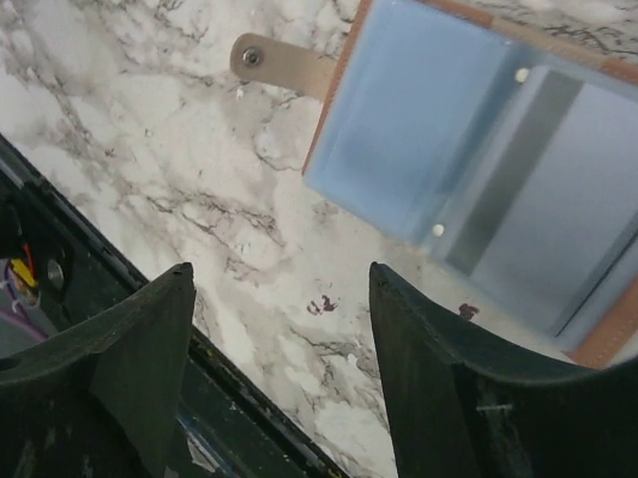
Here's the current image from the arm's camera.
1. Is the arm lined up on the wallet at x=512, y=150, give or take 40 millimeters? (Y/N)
N
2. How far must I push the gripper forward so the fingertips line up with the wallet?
Along the tool axis, the wallet sits beyond the tool tip by 51 millimeters.
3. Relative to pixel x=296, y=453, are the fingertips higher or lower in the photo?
The fingertips are higher in the photo.
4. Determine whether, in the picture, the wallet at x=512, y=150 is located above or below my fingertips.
The wallet at x=512, y=150 appears above the fingertips in the picture.
